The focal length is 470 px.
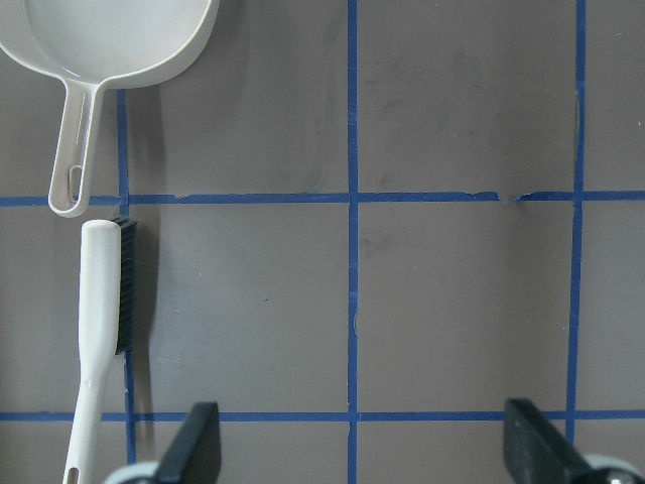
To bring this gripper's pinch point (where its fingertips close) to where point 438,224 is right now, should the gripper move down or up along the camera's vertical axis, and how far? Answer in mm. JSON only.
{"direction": "up", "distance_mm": 75}

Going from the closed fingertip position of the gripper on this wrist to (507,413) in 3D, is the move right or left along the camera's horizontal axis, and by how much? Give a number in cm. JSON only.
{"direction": "right", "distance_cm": 4.4}

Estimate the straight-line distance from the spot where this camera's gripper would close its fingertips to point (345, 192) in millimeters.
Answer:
351

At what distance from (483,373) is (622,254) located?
0.638 ft

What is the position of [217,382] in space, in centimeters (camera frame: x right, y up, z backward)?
(-12.2, -15.8, -51.0)

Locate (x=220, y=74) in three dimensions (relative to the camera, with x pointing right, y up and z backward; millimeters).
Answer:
(-113, 172, -486)

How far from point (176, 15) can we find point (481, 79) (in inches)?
12.66

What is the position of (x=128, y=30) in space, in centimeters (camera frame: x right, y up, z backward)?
(-20.8, 21.6, -48.2)

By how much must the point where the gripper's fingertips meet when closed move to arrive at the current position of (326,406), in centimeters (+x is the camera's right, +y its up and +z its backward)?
(-1.4, -12.4, -35.1)

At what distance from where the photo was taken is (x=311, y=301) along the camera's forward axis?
19.77 inches

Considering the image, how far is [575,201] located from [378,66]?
0.251 meters

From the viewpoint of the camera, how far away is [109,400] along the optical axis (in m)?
0.513

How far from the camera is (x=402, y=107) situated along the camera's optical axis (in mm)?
486

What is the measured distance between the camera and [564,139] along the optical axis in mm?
486

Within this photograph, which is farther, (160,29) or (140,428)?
(140,428)

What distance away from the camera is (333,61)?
1.584 feet

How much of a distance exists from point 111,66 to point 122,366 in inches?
12.66

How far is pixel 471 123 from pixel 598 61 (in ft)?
0.475

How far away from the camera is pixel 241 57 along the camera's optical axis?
48.4 centimetres

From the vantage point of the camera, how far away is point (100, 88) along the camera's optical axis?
17.23 inches

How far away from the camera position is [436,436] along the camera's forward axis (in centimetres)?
51.1

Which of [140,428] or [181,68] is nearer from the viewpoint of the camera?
[181,68]

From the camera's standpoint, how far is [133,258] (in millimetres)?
498

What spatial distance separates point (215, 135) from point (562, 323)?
0.421 metres
